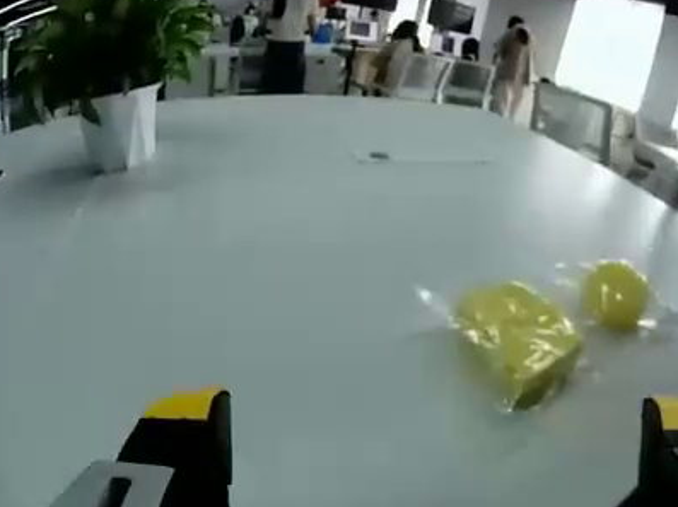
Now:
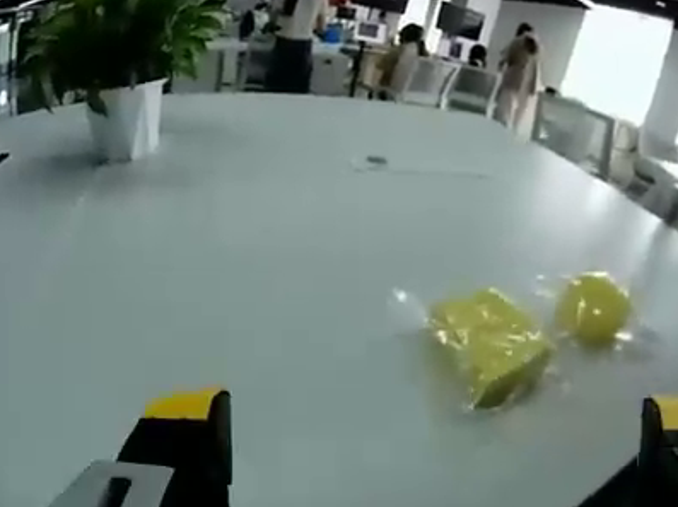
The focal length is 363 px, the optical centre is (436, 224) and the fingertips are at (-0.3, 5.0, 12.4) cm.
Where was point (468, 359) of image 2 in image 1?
[501, 357]
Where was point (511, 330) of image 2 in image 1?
[539, 323]
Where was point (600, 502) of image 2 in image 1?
[635, 497]
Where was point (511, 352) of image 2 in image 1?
[544, 348]
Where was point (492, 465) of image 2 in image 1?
[532, 465]
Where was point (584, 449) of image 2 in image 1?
[620, 440]
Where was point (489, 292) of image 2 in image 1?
[513, 285]
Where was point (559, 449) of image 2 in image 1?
[596, 443]
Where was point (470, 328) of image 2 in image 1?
[499, 324]
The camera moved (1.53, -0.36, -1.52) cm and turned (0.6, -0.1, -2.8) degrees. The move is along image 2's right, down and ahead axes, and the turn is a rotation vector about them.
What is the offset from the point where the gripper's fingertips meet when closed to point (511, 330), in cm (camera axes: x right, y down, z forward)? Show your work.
Match in image 1: (539, 323)
Lens distortion: small
Corrected for the turn = (539, 323) rotated by (-0.6, 0.1, 2.8) degrees = (535, 332)
Disparity in x = 535 - 511 = 24 px
Pixels from centre = 535 - 436 = 99 px
Depth = (focal length * move right - pixels from centre * move ahead) / disparity = (363 * 1.53 - 99 * (-1.52)) / 24 = (555.39 - (-150.48)) / 24 = 705.87 / 24 = 29.4 cm
Right of the camera ~ 6.3 cm
Down from the camera ~ 9.0 cm
From the fingertips = (right, down, depth) - fingertips = (6.3, 9.0, 29.4) - (-0.3, 5.0, 12.4) = (6.6, 4.0, 17.0) cm
Is that point where the fingertips would close? no
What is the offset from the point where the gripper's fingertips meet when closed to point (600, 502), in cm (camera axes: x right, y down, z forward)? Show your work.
Match in image 1: (635, 497)
Lens distortion: too large to triangulate
Depth ~ 18.7 cm
Right of the camera ~ 12.0 cm
Down from the camera ~ 20.5 cm
From the fingertips = (right, down, depth) - fingertips = (12.0, 20.5, 18.7) - (-0.3, 5.0, 12.4) = (12.3, 15.5, 6.3) cm
Is that point where the fingertips would close? no
